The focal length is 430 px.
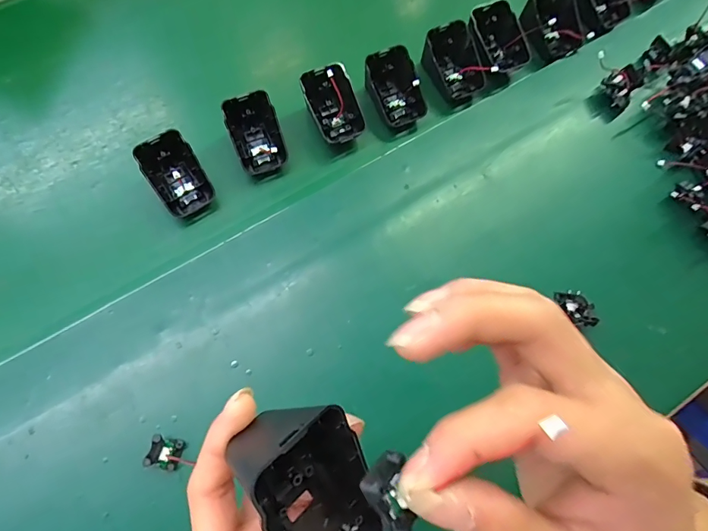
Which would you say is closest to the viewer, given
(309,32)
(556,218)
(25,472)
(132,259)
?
(25,472)

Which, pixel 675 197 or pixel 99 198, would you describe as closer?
pixel 99 198

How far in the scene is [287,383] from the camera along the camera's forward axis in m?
0.325

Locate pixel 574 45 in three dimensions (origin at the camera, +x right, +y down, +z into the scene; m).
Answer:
(0.228, -0.230, 0.475)

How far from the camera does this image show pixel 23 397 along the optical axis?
0.983 ft

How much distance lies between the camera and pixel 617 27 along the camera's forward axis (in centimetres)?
51.0

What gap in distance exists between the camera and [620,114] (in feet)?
1.491

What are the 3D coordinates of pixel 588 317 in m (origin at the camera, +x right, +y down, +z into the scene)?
(0.178, 0.040, 0.349)

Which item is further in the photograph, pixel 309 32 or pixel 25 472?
pixel 309 32

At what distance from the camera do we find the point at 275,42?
36.05 inches

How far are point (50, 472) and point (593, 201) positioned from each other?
48.6 centimetres

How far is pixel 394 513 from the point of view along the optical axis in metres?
0.140

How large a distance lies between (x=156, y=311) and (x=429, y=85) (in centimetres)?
34.3

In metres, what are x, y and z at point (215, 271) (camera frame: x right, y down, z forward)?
(-0.115, 0.005, 0.346)

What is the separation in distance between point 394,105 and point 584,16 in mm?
234

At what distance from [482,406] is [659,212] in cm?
36.3

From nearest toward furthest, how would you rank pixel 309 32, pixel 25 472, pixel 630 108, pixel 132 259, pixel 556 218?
pixel 25 472
pixel 132 259
pixel 556 218
pixel 630 108
pixel 309 32

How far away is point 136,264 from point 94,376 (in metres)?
0.094

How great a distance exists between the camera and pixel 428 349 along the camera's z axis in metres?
0.137

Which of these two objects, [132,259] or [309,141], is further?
[309,141]

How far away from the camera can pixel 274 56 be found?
3.057 ft

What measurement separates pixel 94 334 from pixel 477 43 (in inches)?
17.22

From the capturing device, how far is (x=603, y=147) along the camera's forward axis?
43.9 cm
